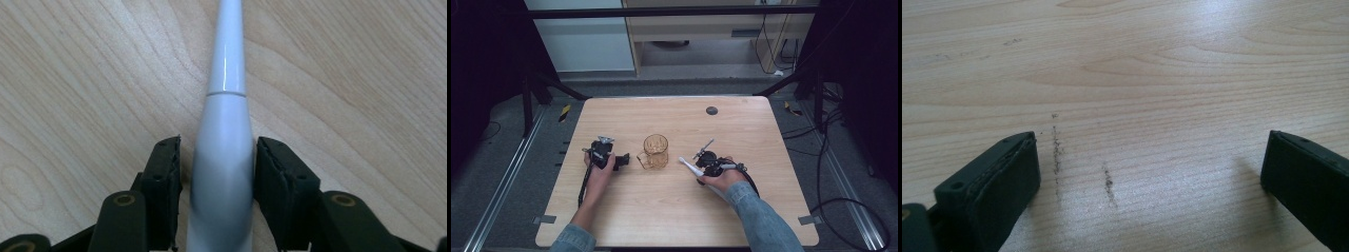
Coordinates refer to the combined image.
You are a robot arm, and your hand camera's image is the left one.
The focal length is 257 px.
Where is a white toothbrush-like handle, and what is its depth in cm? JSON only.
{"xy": [227, 88], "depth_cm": 8.3}
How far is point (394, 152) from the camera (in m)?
0.110
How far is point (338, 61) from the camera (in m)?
0.112
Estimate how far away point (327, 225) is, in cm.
6.1
